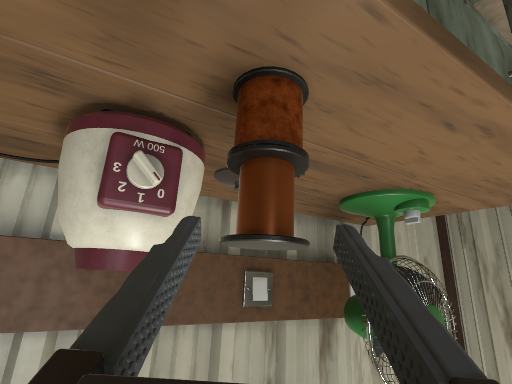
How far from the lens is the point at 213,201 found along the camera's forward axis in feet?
2.440

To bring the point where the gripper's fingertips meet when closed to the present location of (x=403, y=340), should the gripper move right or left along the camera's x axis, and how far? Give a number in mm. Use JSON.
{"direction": "right", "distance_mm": 38}

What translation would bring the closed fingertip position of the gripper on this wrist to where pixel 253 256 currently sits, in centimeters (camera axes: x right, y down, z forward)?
(-1.4, 14.7, 55.9)

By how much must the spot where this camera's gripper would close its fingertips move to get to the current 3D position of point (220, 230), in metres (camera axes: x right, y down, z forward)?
(-0.103, 0.079, 0.569)

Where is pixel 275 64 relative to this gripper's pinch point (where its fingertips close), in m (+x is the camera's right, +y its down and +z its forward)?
(0.011, -0.142, 0.082)

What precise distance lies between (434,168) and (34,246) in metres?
0.724

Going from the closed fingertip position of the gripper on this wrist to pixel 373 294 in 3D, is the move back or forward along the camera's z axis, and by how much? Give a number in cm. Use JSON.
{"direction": "back", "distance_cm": 6.0}

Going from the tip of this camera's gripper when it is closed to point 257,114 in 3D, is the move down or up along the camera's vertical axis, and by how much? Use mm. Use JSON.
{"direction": "up", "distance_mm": 95}

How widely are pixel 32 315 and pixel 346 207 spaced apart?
665 mm

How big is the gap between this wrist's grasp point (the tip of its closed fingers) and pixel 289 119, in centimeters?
12.3

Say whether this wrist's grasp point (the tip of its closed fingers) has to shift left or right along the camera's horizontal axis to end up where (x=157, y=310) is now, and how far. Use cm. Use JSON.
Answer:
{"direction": "left", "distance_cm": 4.2}

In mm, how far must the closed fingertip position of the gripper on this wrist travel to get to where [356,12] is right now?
170

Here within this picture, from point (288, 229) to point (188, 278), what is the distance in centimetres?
47.0

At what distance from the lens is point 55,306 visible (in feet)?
1.631

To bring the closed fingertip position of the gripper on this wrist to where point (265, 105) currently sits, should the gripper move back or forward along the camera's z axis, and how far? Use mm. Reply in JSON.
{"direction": "forward", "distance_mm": 79}

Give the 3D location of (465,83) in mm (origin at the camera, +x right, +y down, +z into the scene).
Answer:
(200, -104, 260)

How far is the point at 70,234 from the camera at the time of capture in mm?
306

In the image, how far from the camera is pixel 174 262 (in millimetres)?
115

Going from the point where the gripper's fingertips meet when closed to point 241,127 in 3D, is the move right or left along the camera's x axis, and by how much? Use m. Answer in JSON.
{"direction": "left", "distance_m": 0.021}

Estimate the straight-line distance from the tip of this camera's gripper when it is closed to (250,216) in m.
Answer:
0.061
